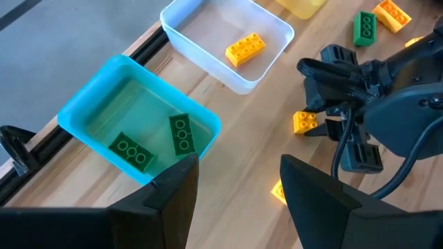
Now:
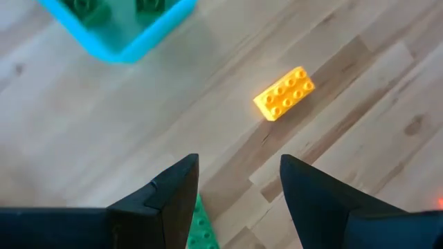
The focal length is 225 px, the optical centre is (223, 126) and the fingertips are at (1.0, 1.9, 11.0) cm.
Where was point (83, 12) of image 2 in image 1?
[142, 165]
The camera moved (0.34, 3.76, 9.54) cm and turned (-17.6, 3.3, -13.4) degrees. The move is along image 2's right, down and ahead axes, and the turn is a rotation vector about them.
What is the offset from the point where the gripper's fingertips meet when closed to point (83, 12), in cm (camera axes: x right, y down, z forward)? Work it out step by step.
In image 1: (142, 165)
Lens distortion: small
Without the rotation = (142, 165) rotated by (17.6, -3.3, 13.4) degrees = (128, 74)
Parallax in y = 74 - 12 = 62 px
Pixels from centre = 74 - 126 = -52 px
Depth = (focal length × move down - pixels from centre × move ahead) / parallax = (225 × 3.76 - (-52) × 9.54) / 62 = (846 - (-496.08)) / 62 = 1342.08 / 62 = 21.6 cm
Right of the camera ≈ -13.6 cm
Down from the camera ≈ -11.1 cm
Offset = (right, down, depth) - fingertips = (-13.6, -11.1, 21.6) - (1.0, 1.9, 11.0) = (-14.6, -13.0, 10.6) cm
Would the fingertips close on that exact spot? no
